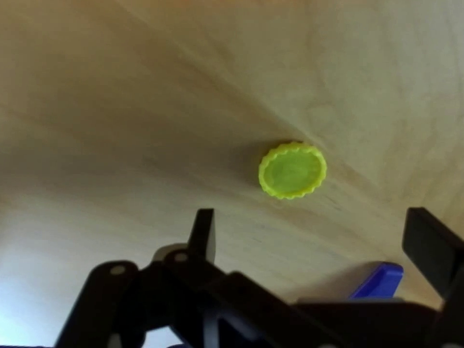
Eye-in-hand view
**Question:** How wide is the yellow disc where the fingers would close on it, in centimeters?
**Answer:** 3.2

